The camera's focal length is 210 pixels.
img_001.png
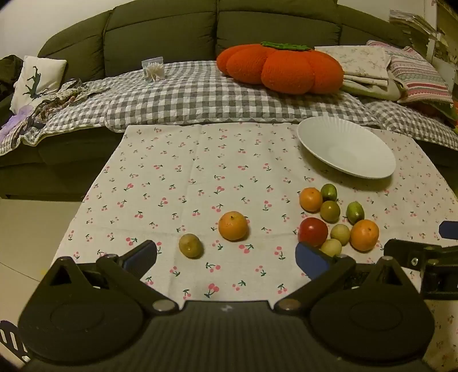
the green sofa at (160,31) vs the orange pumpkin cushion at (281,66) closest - the orange pumpkin cushion
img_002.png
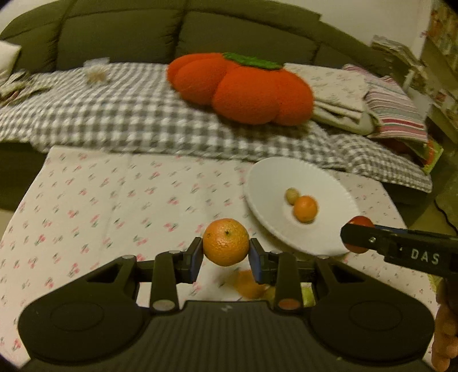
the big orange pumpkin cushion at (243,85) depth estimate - 14 in
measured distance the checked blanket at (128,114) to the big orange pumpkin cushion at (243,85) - 9 in
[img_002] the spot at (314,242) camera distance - 11 in
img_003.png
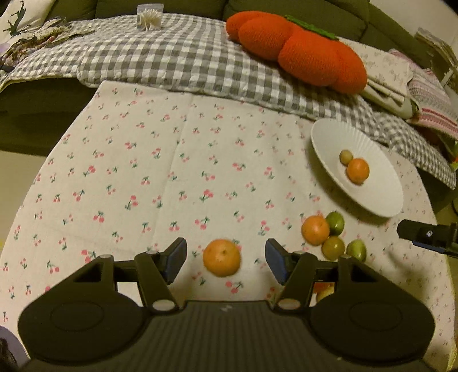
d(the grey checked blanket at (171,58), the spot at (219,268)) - 14 in
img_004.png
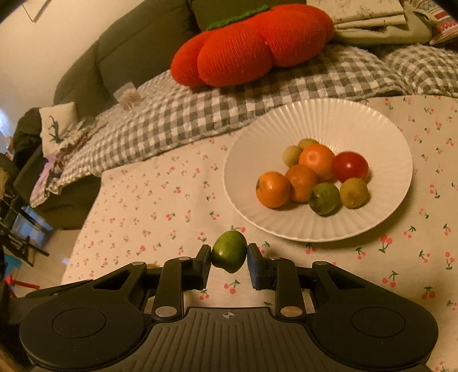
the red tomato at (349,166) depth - 7 in
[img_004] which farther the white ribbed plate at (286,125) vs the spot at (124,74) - the spot at (124,74)
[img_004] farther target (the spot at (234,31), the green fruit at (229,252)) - the spot at (234,31)
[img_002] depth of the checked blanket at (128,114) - 14 in
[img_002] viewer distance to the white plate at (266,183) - 14 in
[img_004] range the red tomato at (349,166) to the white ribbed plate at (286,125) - 5 in
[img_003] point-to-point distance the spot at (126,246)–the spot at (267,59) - 17 in
